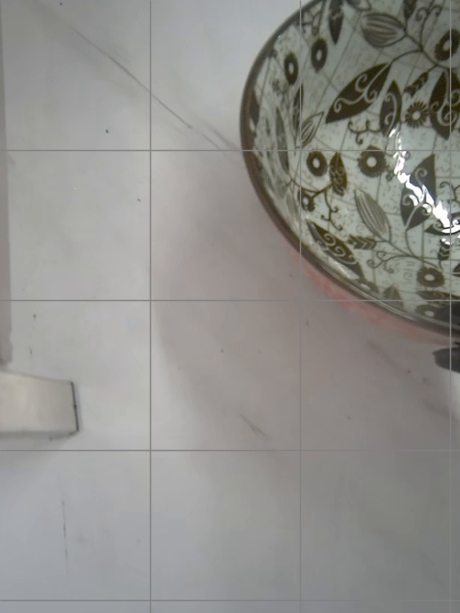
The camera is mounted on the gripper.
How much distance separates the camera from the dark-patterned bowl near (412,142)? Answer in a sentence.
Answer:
The dark-patterned bowl near (412,142) appears at a camera distance of 14.7 cm.
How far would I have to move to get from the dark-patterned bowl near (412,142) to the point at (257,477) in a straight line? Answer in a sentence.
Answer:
Taking depth into account, the dark-patterned bowl near (412,142) and the point at (257,477) are 13.6 cm apart.
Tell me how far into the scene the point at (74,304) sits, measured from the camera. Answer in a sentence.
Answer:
From the lens, the point at (74,304) is about 15.8 cm away.
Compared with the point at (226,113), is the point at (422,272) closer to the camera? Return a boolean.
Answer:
true
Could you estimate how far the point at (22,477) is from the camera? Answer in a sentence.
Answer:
Seen from the camera, the point at (22,477) lies at a depth of 14.0 cm.
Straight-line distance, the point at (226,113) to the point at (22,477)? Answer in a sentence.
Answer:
Measured in 3D, the distance from the point at (226,113) to the point at (22,477) is 17.1 cm.
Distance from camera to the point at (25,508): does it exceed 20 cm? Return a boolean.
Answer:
false
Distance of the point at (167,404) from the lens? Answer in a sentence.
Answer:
Measured from the camera, the point at (167,404) is 14.1 cm away.
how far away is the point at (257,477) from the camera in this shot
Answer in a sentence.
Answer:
The z-distance from the camera to the point at (257,477) is 13.0 cm.
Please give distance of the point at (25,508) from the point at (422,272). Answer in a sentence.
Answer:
The distance of the point at (25,508) from the point at (422,272) is about 16.0 cm.
